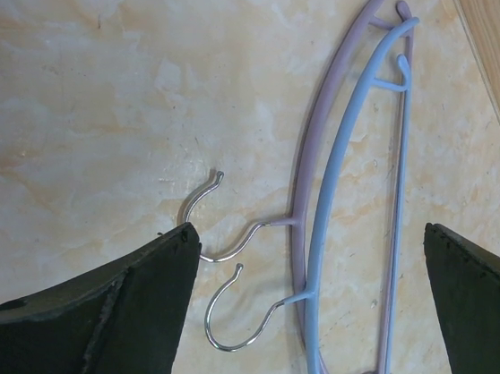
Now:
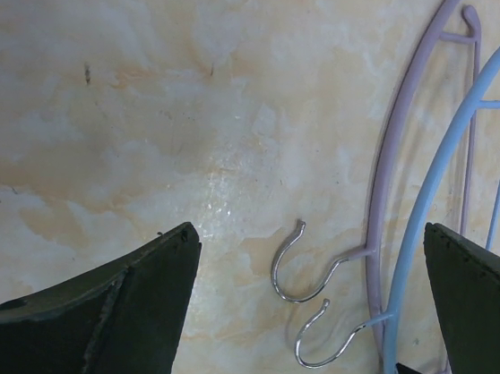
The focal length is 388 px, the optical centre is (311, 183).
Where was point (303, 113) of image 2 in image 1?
[211, 67]
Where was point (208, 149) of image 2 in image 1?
[106, 107]
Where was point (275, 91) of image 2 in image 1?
[176, 45]
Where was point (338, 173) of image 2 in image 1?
[260, 129]
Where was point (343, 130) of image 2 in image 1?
[260, 85]
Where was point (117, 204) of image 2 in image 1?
[6, 166]
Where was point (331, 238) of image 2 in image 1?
[262, 197]
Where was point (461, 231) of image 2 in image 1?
[407, 187]
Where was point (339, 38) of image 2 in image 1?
out of view
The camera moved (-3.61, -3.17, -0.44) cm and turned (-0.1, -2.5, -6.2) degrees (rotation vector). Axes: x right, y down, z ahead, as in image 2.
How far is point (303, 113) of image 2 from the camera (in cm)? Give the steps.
Same point in image 1: (211, 67)
Lens distortion: small
Corrected for the turn = (211, 67) rotated by (0.1, 2.5, 6.2) degrees = (242, 58)
Disparity in x = 242 - 303 = -61 px
Pixels from centre = 242 - 311 = -69 px
Depth = (focal length * move right - pixels from centre * move ahead) / disparity = (388 * (-3.61) - (-69) * (-0.44)) / (-61) = (-1400.68 - 30.36) / (-61) = -1431.04 / (-61) = 23.5 cm
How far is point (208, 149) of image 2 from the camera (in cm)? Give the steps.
Same point in image 1: (106, 107)
Lens distortion: small
Corrected for the turn = (106, 107) rotated by (0.1, 2.5, 6.2) degrees = (136, 88)
Disparity in x = 136 - 208 = -72 px
Pixels from centre = 136 - 311 = -175 px
Depth = (focal length * move right - pixels from centre * move ahead) / disparity = (388 * (-3.61) - (-175) * (-0.44)) / (-72) = (-1400.68 - 77) / (-72) = -1477.68 / (-72) = 20.5 cm
